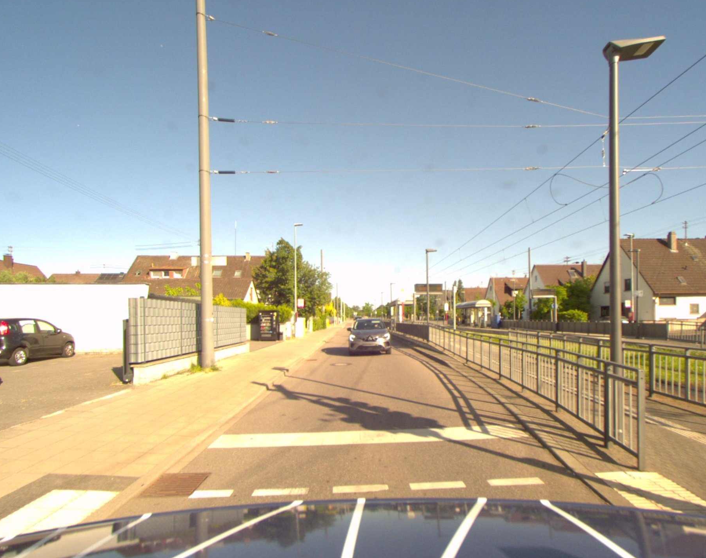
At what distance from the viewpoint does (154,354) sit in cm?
832

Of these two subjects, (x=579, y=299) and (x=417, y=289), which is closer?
(x=417, y=289)

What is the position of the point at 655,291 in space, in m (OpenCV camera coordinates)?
(29.42, 1.30, 33.98)

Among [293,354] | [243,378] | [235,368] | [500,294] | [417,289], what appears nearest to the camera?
[243,378]

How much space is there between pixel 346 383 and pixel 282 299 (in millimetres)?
28902

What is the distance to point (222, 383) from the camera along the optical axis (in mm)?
8805

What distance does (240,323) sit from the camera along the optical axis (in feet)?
47.5

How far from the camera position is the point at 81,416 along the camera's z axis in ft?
18.7

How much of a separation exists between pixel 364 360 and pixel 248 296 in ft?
70.8

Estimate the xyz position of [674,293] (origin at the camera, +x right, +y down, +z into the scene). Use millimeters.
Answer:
(31480, 1502, 34222)

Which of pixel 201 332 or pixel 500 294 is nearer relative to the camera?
pixel 201 332

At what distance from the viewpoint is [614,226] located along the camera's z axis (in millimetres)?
4044

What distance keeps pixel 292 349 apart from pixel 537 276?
167ft

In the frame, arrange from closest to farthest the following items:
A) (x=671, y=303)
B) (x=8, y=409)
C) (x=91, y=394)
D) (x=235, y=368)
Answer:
(x=8, y=409) < (x=91, y=394) < (x=235, y=368) < (x=671, y=303)

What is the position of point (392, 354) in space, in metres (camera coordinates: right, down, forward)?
(1.74, 3.38, 15.49)

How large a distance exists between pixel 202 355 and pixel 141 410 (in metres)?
3.68

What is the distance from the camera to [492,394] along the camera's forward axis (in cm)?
705

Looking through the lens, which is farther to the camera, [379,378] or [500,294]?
[500,294]

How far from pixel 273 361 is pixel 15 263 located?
2201 inches

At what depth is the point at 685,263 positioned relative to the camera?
3642cm

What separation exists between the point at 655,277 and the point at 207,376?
4274 cm

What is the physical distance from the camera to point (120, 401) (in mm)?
6778

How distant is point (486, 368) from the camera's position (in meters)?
8.86
